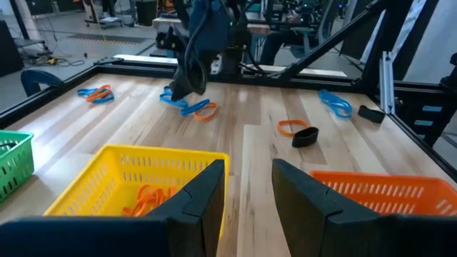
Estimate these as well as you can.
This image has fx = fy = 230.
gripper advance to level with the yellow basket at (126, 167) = 156 millimetres
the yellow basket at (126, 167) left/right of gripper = left
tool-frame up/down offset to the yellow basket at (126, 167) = down 85 millimetres
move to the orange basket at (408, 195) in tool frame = right 195 millimetres; down 105 millimetres; forward 126 millimetres
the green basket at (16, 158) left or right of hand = left
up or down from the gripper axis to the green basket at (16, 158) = down
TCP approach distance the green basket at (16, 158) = 146 millimetres
